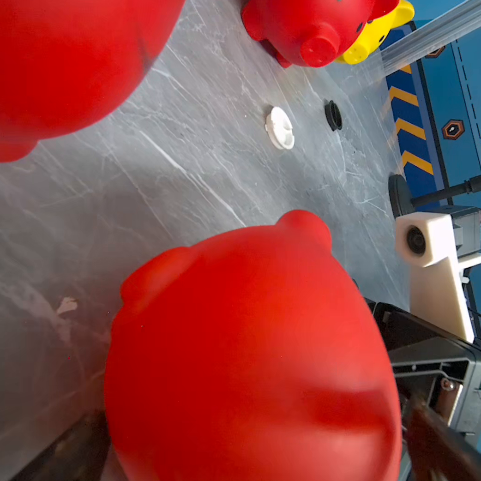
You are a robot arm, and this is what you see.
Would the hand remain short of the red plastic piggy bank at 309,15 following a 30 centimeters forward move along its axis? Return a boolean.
false

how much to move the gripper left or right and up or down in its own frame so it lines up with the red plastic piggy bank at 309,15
3.7 centimeters to the right, 13.1 centimeters up

